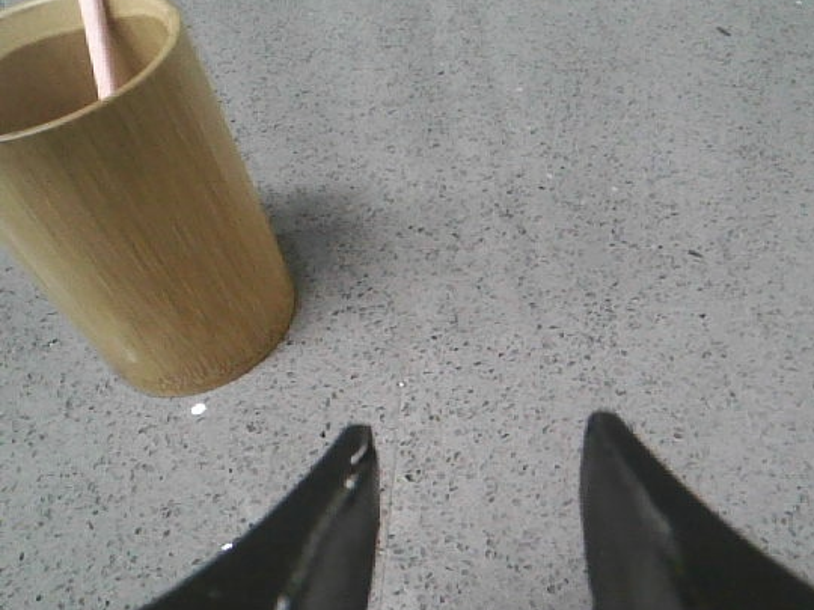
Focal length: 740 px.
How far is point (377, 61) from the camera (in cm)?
43.9
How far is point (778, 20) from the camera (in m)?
0.429
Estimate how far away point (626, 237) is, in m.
0.329
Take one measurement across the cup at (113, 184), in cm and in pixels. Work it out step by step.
Physical size ~ 14.7 cm
Edges: (36, 0), (201, 390)
Apparent size = sqrt((201 - 36)**2 + (390 - 0)**2) = 423 px
